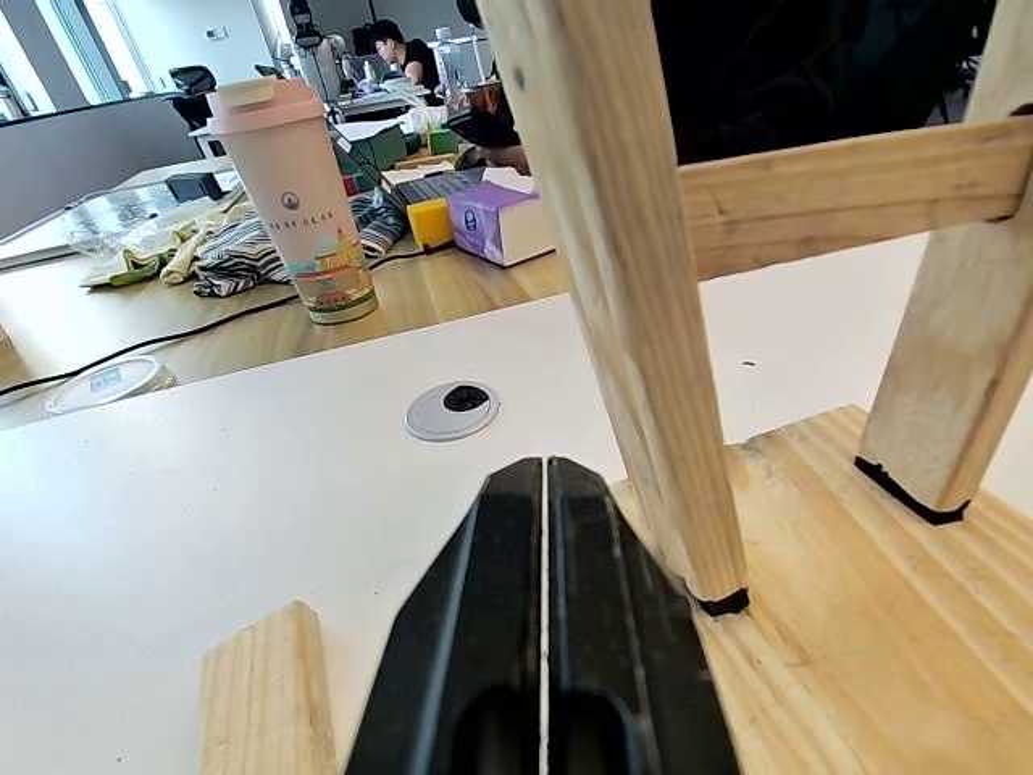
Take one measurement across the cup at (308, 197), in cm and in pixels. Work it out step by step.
Real span ~ 7.2 cm
Edges: (259, 211), (344, 187)
Span in the image = sqrt((344 - 259)**2 + (211 - 187)**2) = 88 px
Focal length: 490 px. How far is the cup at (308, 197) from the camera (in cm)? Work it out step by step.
Distance from the camera = focal length * real span / span in the image = 490 * 7.2 / 88 = 40.1 cm
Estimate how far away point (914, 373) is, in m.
0.172
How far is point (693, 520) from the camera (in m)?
0.135
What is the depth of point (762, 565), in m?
0.171
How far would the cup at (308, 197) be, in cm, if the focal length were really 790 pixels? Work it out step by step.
Distance from the camera = focal length * real span / span in the image = 790 * 7.2 / 88 = 64.6 cm
